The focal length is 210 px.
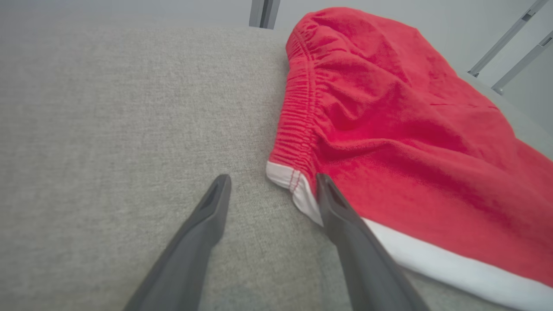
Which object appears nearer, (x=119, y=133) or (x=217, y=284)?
(x=217, y=284)

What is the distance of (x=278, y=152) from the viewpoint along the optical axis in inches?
4.29

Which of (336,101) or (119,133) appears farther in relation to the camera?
(336,101)

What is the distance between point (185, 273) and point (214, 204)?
0.03 metres

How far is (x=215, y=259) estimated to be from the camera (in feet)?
0.27

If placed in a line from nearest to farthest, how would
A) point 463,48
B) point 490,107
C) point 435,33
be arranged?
point 490,107
point 435,33
point 463,48

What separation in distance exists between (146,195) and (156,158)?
0.02m

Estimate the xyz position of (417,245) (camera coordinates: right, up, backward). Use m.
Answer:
(0.067, -0.039, -0.100)

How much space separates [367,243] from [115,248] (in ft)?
0.29

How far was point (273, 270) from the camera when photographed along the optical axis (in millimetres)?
88

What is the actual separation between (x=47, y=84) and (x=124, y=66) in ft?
0.14

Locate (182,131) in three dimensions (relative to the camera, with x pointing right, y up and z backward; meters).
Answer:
(-0.051, 0.018, -0.114)

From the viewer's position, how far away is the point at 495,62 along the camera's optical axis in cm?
85.0

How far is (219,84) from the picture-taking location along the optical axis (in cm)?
14.6

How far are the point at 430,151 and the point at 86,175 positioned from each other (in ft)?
0.58

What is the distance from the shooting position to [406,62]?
0.20 meters

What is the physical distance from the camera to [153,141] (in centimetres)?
10.5

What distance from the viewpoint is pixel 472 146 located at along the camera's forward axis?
5.18 inches

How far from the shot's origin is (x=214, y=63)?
6.37 inches

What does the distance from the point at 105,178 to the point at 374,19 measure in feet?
0.86

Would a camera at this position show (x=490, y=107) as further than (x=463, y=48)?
No

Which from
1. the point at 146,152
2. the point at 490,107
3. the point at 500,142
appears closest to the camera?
the point at 146,152

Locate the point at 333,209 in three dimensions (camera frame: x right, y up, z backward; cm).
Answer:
(2.2, -1.7, -8.2)
